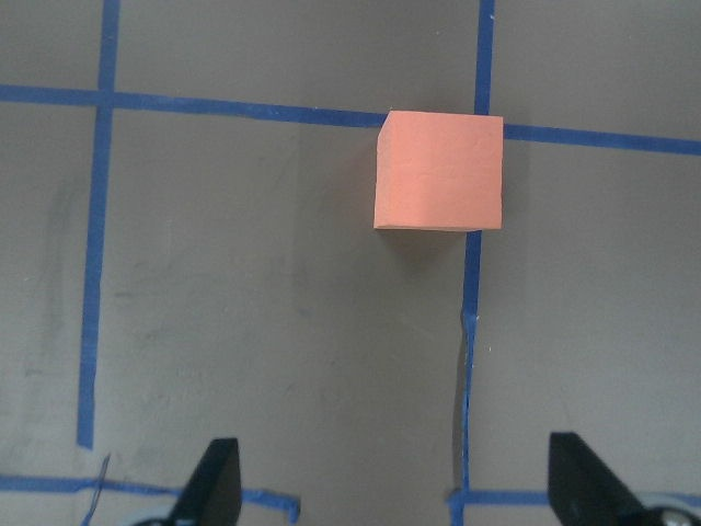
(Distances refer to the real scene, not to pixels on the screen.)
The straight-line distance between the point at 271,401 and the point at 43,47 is 25.9 centimeters.
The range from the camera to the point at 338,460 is 32.8 centimeters.
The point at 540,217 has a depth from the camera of 33.4 centimeters.
